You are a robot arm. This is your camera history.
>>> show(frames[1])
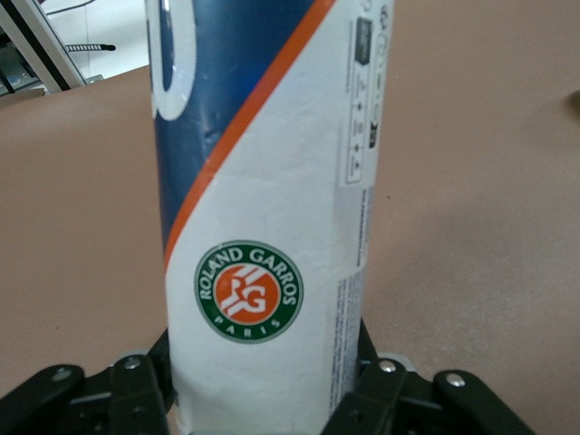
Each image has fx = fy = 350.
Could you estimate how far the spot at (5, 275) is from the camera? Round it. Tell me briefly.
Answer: Roughly 29 cm.
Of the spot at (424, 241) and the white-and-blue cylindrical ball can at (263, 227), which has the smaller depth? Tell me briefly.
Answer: I'd say the white-and-blue cylindrical ball can at (263, 227).
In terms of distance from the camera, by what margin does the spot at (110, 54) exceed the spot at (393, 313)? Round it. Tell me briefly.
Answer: I'd say 34 cm.
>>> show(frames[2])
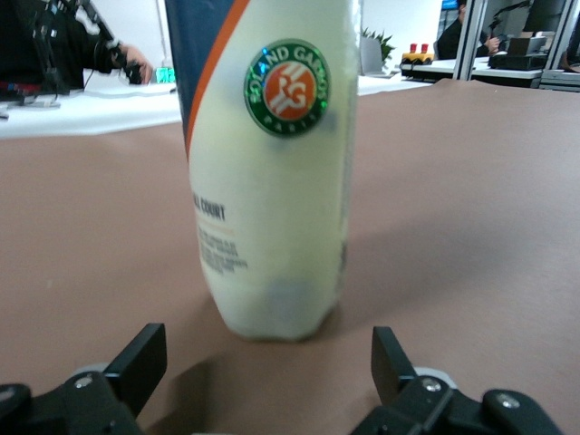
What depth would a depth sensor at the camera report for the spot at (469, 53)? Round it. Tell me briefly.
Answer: Somewhere near 104 cm.
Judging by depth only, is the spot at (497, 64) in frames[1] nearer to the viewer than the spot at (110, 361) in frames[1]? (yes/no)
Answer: no
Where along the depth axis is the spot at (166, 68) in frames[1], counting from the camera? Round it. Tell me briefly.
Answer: It's about 8 cm away.
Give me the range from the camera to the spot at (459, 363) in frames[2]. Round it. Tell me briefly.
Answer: 16 cm, roughly.
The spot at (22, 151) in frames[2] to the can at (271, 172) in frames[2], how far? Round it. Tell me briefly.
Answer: Roughly 48 cm.
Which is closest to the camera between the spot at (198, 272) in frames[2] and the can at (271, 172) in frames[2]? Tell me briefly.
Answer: That's the can at (271, 172) in frames[2].
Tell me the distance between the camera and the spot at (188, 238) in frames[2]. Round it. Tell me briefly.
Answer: Depth: 26 cm.
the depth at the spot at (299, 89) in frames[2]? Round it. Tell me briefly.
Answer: 11 cm or so.
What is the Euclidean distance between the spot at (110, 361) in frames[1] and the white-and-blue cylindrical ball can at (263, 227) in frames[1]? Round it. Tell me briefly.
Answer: Roughly 20 cm.
